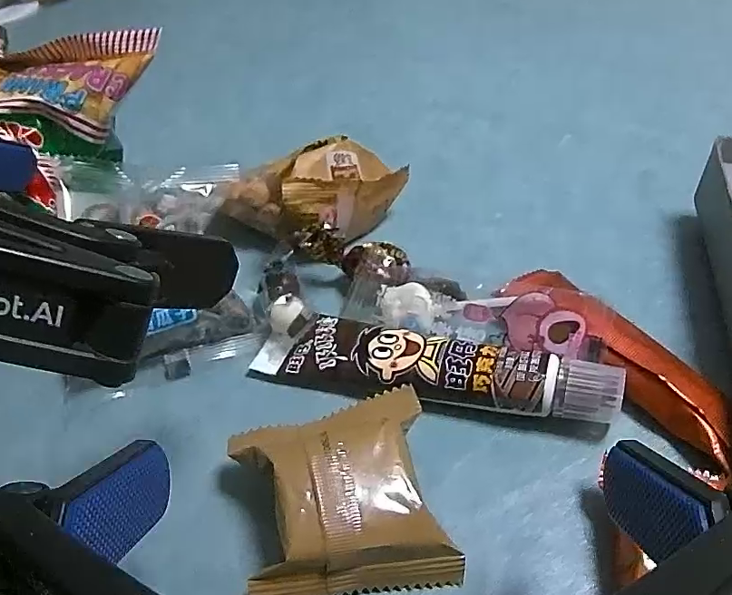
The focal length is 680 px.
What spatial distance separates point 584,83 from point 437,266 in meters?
0.20

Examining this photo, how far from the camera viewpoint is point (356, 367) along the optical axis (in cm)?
23.5

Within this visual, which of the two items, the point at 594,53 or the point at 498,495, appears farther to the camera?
the point at 594,53

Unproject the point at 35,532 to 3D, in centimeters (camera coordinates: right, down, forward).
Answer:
(-4.3, 3.1, 7.7)

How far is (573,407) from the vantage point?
21.1 cm

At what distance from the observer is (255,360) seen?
253 millimetres

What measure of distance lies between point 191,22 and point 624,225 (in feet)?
1.28

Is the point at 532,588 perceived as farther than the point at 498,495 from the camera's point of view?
No

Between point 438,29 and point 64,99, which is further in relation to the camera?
point 438,29

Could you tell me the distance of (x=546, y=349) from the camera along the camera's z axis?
8.97 inches

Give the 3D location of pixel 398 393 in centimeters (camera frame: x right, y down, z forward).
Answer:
(1.0, 3.0, 21.4)

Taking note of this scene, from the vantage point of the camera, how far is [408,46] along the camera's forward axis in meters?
0.45

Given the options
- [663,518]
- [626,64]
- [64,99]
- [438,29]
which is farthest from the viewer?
[438,29]

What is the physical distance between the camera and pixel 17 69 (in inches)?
11.02

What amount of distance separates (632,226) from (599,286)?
47 mm

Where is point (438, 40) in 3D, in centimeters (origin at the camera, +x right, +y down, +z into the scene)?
(5.1, -18.2, 45.3)

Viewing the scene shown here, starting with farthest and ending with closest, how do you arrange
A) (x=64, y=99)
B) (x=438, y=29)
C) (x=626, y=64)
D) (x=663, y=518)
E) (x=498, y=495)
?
(x=438, y=29)
(x=626, y=64)
(x=64, y=99)
(x=498, y=495)
(x=663, y=518)

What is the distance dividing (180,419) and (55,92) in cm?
15.2

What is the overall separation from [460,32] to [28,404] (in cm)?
38.1

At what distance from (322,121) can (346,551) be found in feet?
0.86

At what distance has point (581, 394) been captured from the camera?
0.687 feet

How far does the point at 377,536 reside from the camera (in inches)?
7.22

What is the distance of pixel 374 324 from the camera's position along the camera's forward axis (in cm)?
25.2
